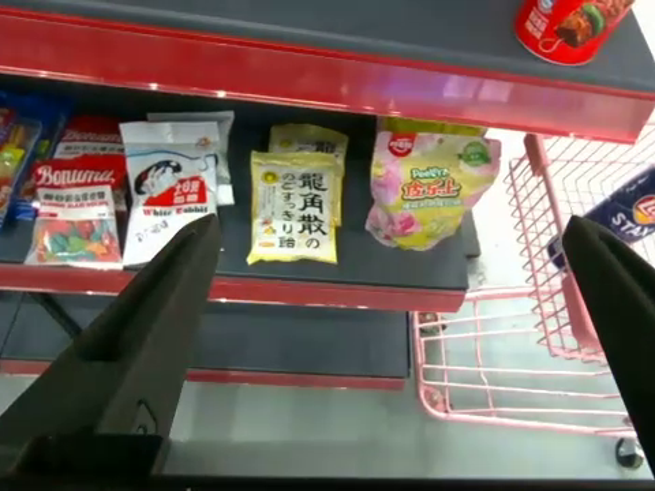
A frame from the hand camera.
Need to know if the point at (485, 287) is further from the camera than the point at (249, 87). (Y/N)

Y

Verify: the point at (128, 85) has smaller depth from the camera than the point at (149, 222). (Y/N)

Y

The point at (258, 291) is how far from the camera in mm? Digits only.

676

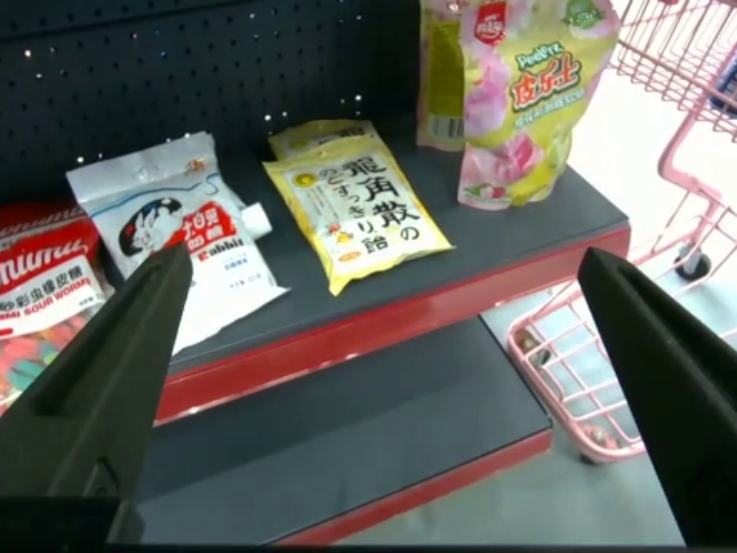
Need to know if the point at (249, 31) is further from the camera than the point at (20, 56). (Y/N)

Y

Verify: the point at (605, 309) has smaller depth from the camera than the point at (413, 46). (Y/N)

Y

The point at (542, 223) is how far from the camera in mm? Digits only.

546

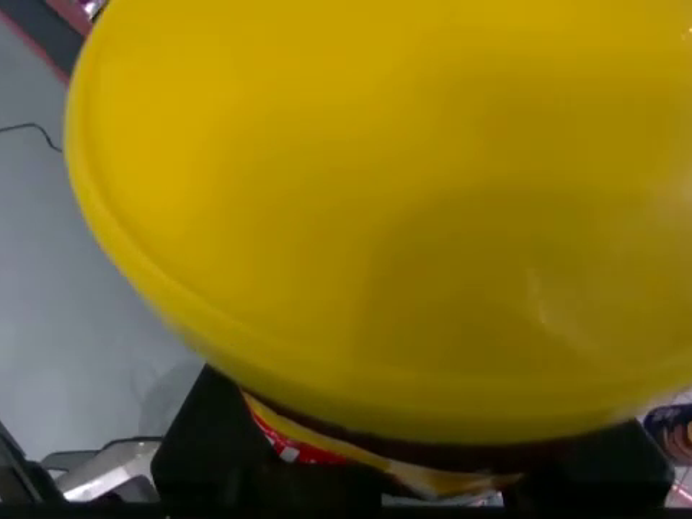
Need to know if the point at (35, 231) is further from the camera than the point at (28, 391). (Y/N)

Y

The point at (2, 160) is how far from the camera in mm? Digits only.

1455

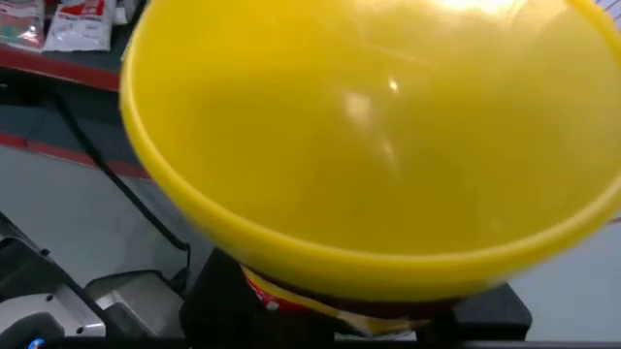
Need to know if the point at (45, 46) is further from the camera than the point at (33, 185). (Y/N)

N

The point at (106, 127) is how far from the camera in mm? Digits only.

1029

